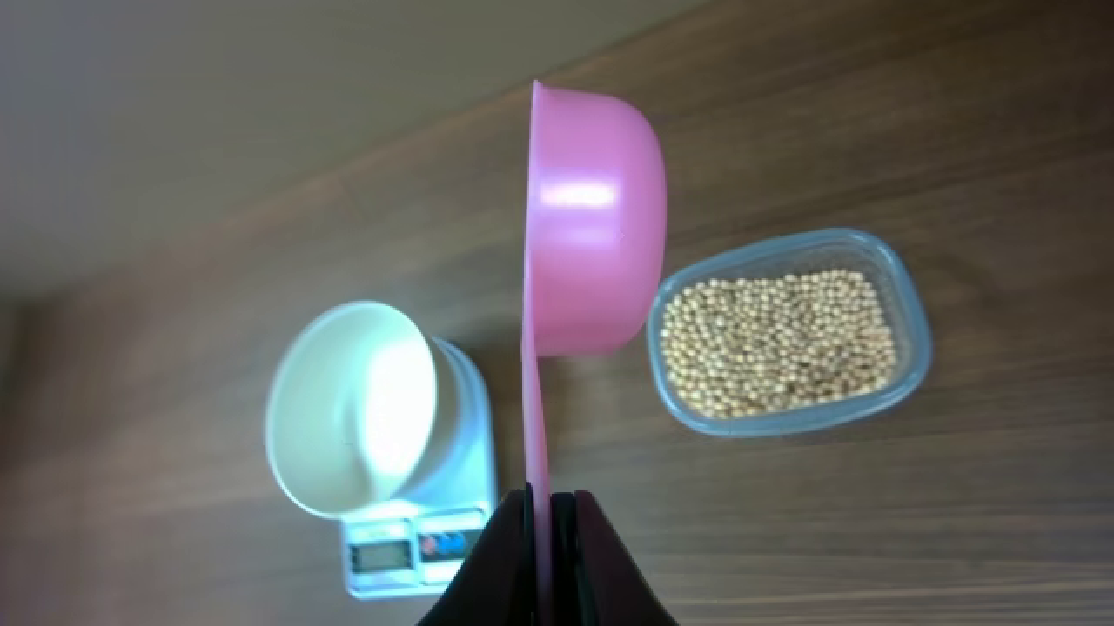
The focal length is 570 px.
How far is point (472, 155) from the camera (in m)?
0.599
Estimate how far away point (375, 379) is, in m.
0.507
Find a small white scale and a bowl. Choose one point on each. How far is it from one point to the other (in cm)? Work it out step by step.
Small white scale: pixel (408, 539), depth ~ 47.4 cm
Bowl: pixel (832, 249), depth ~ 35.9 cm
Gap in the image plane ~ 38.0 cm
Depth gap = 47.4 - 35.9 = 11.5 cm
Straight-line distance = sqrt(gap in the image plane**2 + depth gap**2) = sqrt(38.0**2 + 11.5**2) = 39.7 cm
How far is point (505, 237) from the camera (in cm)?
55.0
